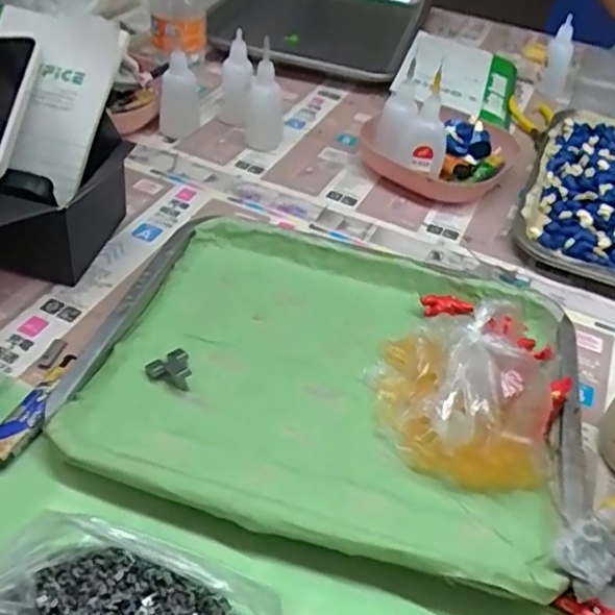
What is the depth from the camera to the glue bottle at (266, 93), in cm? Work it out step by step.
Opposite edges: (267, 35), (257, 150)
True size across the line of sight ≈ 10.9 cm
Apparent size = sqrt((267 - 257)^2 + (150 - 35)^2) = 115 px
Focal length ≈ 650 px
Distance from the camera = focal length * true size / apparent size = 650 * 10.9 / 115 = 61.6 cm
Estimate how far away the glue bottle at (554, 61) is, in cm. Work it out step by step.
Opposite edges: (571, 13), (550, 97)
True size across the line of sight ≈ 10.0 cm
Apparent size = sqrt((571 - 550)^2 + (97 - 13)^2) = 87 px
Distance from the camera = focal length * true size / apparent size = 650 * 10.0 / 87 = 74.7 cm
